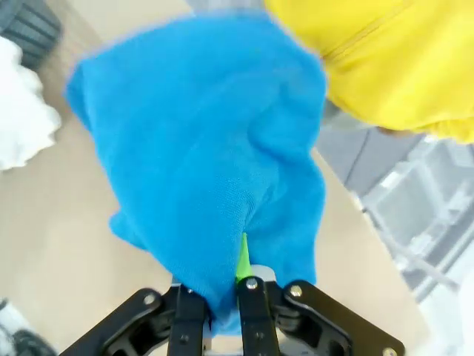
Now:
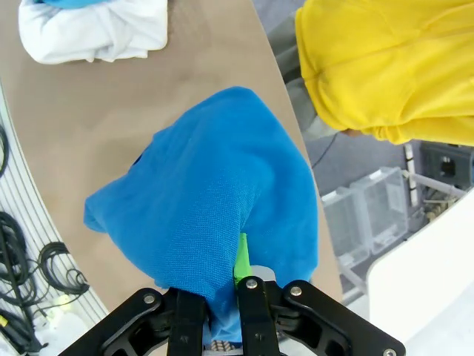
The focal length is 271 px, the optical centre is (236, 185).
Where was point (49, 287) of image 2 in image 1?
out of view
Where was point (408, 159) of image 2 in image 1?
hidden
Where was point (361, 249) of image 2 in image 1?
[436, 223]
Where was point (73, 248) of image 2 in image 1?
out of view
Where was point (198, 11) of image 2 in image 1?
[95, 42]
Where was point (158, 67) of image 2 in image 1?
[75, 147]
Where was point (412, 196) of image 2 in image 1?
out of view
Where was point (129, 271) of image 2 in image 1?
out of view
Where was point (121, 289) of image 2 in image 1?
out of view
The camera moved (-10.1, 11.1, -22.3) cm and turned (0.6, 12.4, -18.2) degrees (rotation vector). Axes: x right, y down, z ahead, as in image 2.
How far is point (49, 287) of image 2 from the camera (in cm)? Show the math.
Same point in image 1: out of view, so can't triangulate
Estimated depth: about 66.6 cm
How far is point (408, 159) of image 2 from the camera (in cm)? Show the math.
Same point in image 1: hidden, so can't triangulate
Estimated depth: about 171.1 cm
